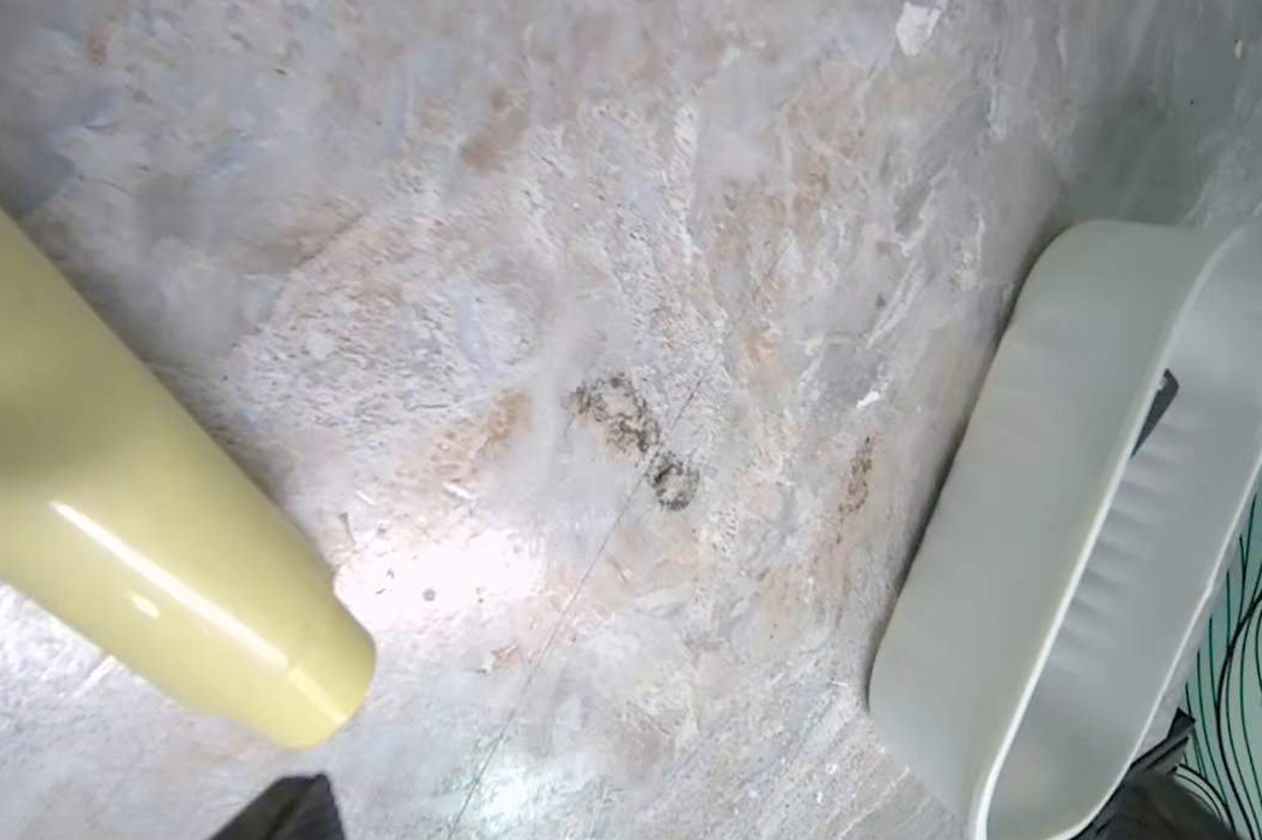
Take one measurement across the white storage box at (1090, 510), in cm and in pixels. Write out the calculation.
Actual size ≈ 20.9 cm
Edges: (966, 830), (1199, 232)
Size in the image = √((1199 − 966)² + (830 − 232)²) = 642 px
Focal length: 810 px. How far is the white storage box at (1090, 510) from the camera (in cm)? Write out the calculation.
Distance from the camera = focal length × actual size / size in the image = 810 × 20.9 / 642 = 26.4 cm
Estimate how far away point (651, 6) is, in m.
0.184
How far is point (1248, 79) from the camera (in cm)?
40.9
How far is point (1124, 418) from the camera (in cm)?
26.9
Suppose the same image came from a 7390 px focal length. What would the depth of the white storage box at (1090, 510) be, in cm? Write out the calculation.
Distance from the camera = focal length × actual size / size in the image = 7390 × 20.9 / 642 = 240.6 cm
